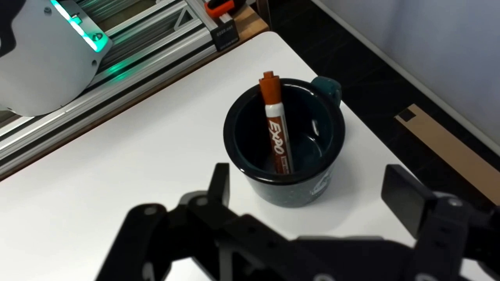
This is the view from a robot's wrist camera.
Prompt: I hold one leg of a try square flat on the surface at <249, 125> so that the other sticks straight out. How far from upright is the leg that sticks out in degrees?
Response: 79 deg

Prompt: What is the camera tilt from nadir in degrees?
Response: 29 deg

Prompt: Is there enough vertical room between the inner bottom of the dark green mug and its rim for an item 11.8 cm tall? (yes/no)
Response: no

